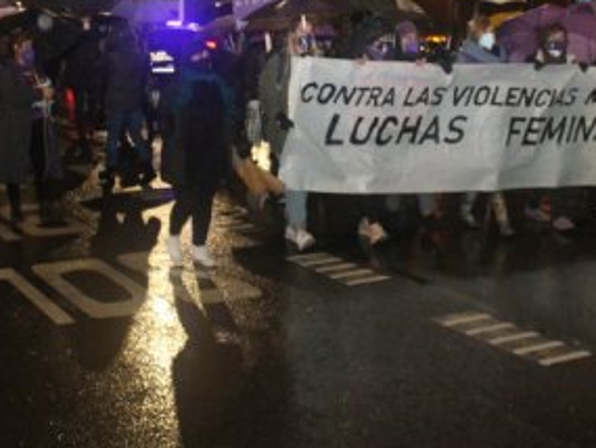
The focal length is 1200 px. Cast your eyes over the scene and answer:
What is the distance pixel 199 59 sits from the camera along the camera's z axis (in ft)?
29.2

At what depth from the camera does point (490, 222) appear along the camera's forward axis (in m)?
10.8

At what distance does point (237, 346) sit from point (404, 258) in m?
2.76

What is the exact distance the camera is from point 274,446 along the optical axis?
5.19 meters

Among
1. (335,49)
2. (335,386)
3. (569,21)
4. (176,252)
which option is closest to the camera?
(335,386)

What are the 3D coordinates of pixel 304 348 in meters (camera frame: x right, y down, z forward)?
(0.04, 0.69, 6.73)

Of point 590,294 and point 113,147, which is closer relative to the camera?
point 590,294

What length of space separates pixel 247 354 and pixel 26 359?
1202 mm

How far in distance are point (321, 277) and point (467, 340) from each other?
188cm

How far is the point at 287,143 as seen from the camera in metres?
9.29

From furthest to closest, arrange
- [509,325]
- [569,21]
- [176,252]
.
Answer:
[569,21]
[176,252]
[509,325]

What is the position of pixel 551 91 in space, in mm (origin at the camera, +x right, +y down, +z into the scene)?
(2210, -1160, 10428)

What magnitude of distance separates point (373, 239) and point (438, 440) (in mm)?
4655

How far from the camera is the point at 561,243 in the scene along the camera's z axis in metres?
9.98

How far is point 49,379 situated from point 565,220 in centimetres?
588

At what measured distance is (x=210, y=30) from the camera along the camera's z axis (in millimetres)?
19190

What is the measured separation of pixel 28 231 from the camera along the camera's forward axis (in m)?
10.6

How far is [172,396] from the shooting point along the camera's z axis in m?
5.88

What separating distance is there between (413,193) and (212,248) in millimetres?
1781

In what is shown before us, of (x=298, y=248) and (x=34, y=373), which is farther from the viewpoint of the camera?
(x=298, y=248)

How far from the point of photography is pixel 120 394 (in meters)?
5.92

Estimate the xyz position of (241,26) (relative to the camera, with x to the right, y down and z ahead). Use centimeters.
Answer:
(-79, -278, 1676)
